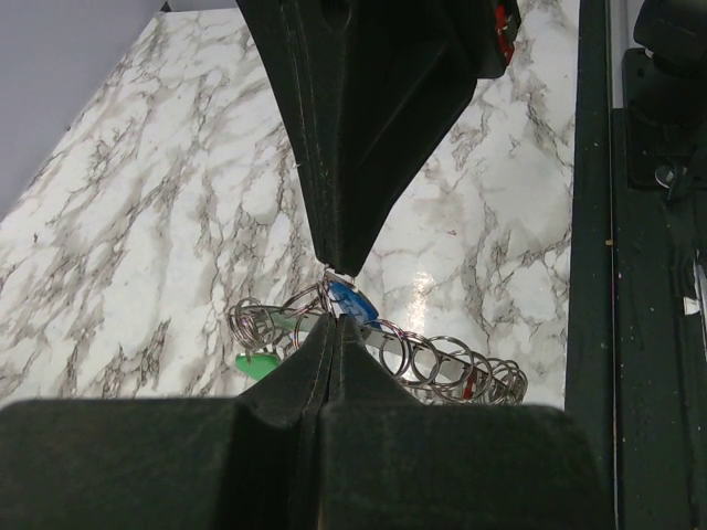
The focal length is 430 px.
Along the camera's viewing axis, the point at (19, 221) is 0.571 metres out.
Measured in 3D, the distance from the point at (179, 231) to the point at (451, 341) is 0.334 metres.
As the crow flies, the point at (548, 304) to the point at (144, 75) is 0.685 metres.
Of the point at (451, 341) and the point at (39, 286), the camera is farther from the point at (39, 286).
